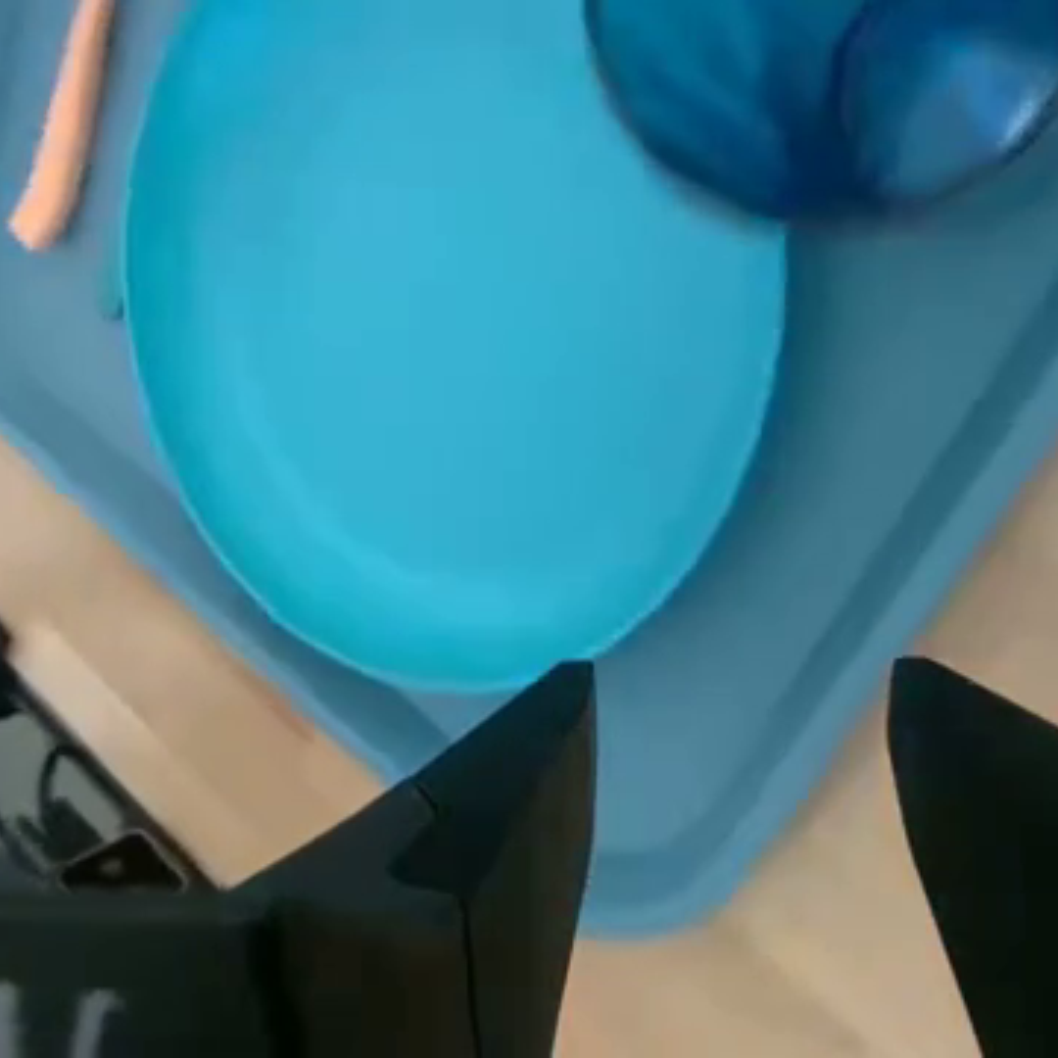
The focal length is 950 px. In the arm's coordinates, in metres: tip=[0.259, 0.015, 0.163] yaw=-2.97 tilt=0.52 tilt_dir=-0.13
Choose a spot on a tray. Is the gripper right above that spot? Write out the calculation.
Tray: pixel (968, 310)
Spot straight below the gripper: (972, 501)
Gap right in the picture ≈ -0.007 m
Gap up in the picture ≈ 0.047 m
Picture right, in the arm's axes = (cos(yaw), sin(yaw)) = (cos(-2.97), sin(-2.97)) = (-0.985, -0.171)
Picture up, in the arm's axes = (-sin(yaw), cos(yaw)) = (0.171, -0.985)
Move = gap right × picture right + gap up × picture up = -0.007 × (-0.985, -0.171) + 0.047 × (0.171, -0.985) = (0.015, -0.045) m
New position = tip + move = (0.259, 0.015) + (0.015, -0.045) = (0.274, -0.030) m
Length of the move = √(0.015² + (-0.045)²) = 0.047 m
Lined up (within 0.02 m)? 0.047 ≥ 0.02, so no
